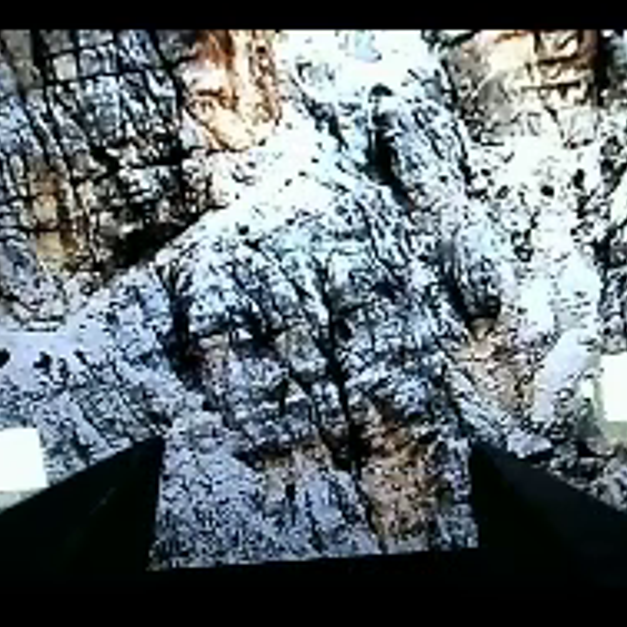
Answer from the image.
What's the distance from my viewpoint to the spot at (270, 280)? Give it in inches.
About 11.8in
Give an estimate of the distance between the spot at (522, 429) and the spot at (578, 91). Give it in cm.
About 12.7cm
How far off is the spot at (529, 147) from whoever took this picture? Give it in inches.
About 11.0in
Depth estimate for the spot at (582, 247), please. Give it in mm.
About 288mm
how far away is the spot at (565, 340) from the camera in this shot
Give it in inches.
About 11.8in
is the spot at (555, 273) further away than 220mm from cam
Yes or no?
Yes
